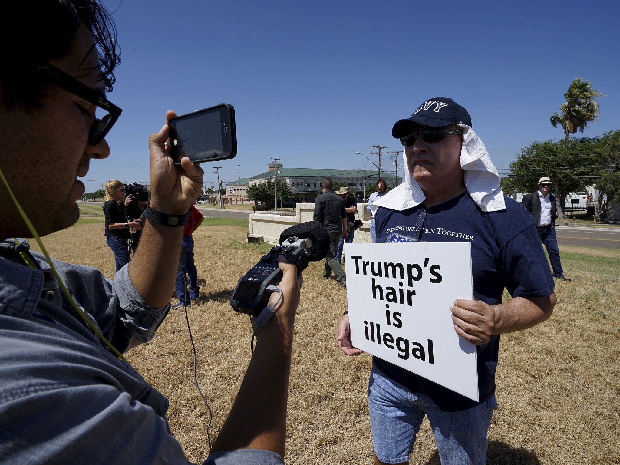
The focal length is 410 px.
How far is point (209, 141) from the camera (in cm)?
77.0
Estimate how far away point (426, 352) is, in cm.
87.2
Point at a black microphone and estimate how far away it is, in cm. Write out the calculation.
Pixel: (269, 269)
Edge pixels: (233, 308), (322, 225)
Size in pixels = √((322 − 233)² + (308 − 225)²) = 122 px
Physical size ≈ 21.9 cm
Distance from the camera = focal length × physical size / size in pixels = 410 × 21.9 / 122 = 73.6 cm
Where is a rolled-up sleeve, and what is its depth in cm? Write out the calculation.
Pixel: (136, 312)
Edge pixels: (120, 269), (147, 341)
Size in pixels = √((147 − 120)² + (341 − 269)²) = 77 px
Physical size ≈ 14.7 cm
Distance from the camera = focal length × physical size / size in pixels = 410 × 14.7 / 77 = 78.3 cm
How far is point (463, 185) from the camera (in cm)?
97.9
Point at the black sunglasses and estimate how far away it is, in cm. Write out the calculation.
Pixel: (89, 98)
Edge pixels: (49, 63), (111, 128)
Size in pixels = √((111 − 49)² + (128 − 63)²) = 90 px
Physical size ≈ 12.7 cm
Distance from the camera = focal length × physical size / size in pixels = 410 × 12.7 / 90 = 57.9 cm
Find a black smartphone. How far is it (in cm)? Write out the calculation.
Pixel: (204, 135)
Edge pixels: (170, 146), (234, 125)
Size in pixels = √((234 − 170)² + (146 − 125)²) = 67 px
Physical size ≈ 12.9 cm
Distance from the camera = focal length × physical size / size in pixels = 410 × 12.9 / 67 = 78.9 cm
